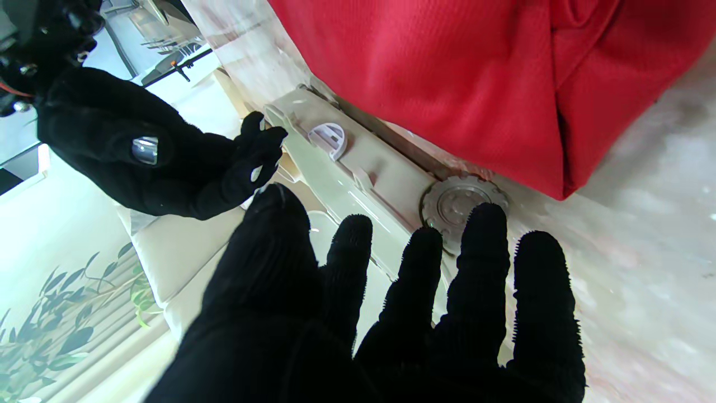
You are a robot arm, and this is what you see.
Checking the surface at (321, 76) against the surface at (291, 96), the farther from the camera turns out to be the surface at (291, 96).
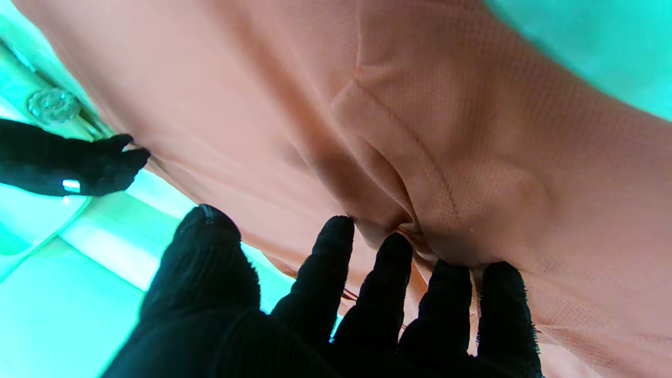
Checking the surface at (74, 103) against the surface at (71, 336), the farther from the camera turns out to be the surface at (71, 336).
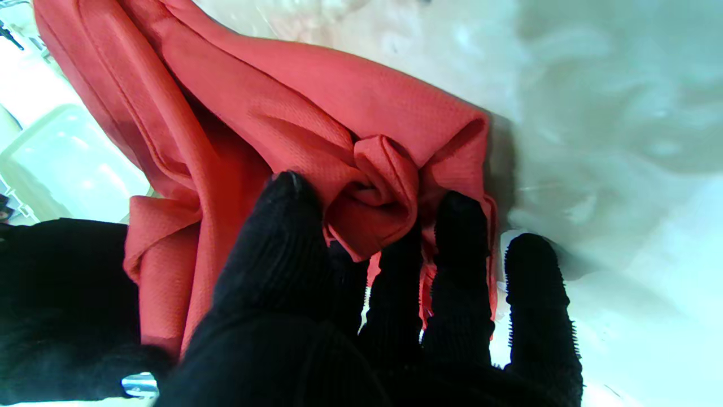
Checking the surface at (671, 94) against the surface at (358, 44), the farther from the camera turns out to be the surface at (358, 44).
